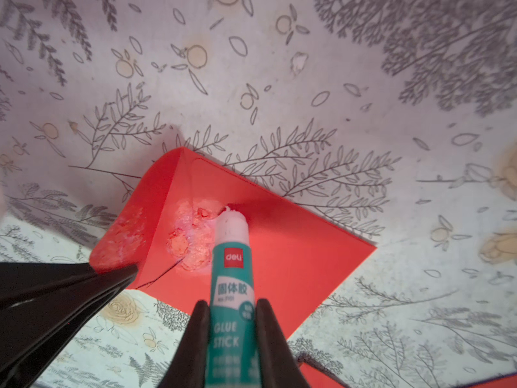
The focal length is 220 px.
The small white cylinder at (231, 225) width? 0.017m
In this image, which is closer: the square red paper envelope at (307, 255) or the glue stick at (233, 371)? the glue stick
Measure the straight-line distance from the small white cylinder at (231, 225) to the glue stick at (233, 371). 0.055m
